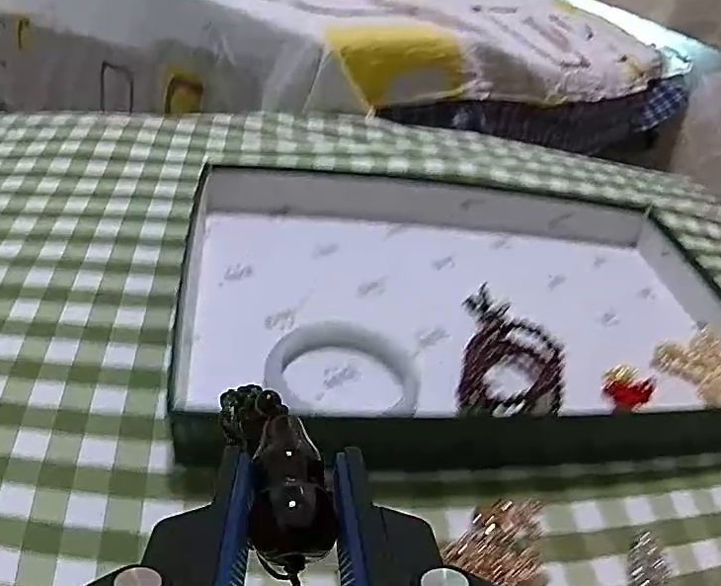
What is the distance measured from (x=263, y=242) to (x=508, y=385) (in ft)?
0.544

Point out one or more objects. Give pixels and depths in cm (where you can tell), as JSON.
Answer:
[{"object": "dark green tray", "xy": [482, 444], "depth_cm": 23.6}, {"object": "dark bead bracelet", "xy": [287, 496]}]

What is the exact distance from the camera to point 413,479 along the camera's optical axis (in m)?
0.239

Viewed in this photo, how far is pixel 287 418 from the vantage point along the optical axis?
133mm

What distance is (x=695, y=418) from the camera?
9.88 inches

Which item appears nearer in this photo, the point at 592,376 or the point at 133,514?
the point at 133,514

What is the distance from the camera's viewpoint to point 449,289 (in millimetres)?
356

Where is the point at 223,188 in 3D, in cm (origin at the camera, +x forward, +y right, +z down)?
(37.7, -8.6, -6.7)

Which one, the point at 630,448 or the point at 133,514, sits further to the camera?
the point at 630,448

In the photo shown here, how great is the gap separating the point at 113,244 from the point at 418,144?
34.4 centimetres

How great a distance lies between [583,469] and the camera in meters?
0.258

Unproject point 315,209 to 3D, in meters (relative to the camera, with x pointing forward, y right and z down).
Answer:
(0.395, -0.029, -0.054)

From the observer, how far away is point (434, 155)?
19.53 inches

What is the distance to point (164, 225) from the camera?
1.194ft

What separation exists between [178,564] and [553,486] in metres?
0.209

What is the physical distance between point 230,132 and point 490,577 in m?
0.418

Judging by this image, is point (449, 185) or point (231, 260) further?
point (449, 185)

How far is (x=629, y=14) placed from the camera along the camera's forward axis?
5.032 feet
